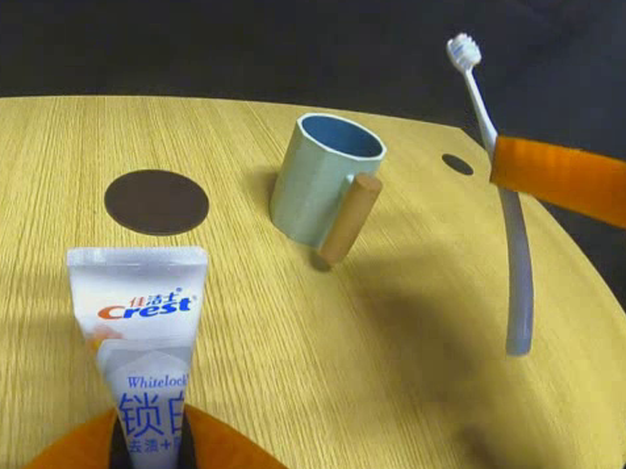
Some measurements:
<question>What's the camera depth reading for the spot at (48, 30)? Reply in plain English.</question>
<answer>Depth: 35.7 cm.</answer>
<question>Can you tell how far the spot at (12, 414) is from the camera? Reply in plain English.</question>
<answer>Somewhere near 16.4 cm.</answer>
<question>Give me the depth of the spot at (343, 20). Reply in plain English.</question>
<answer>It's about 47.9 cm away.</answer>
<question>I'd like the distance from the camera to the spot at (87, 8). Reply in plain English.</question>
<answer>35.7 cm, roughly.</answer>
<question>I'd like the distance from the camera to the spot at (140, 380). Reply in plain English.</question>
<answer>I'd estimate 10.3 cm.</answer>
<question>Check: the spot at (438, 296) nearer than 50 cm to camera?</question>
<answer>Yes</answer>
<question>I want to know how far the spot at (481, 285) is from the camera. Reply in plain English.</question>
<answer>It's roughly 39.7 cm from the lens.</answer>
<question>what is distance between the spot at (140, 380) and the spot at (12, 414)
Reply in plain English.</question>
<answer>Straight line: 14.0 cm.</answer>
